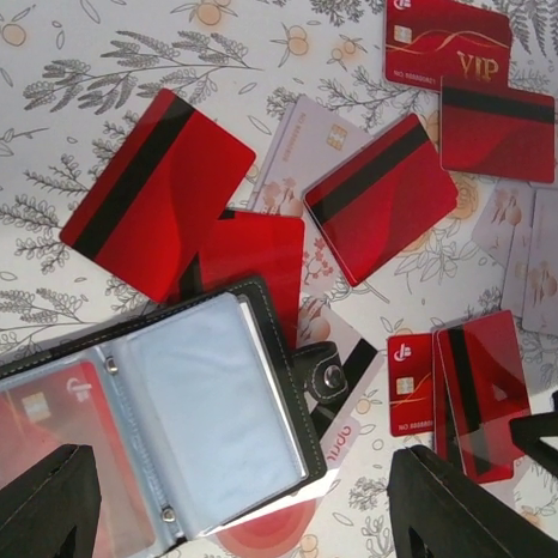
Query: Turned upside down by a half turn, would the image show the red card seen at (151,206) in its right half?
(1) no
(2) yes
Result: (2)
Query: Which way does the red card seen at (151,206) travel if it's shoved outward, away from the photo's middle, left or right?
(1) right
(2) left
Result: (2)
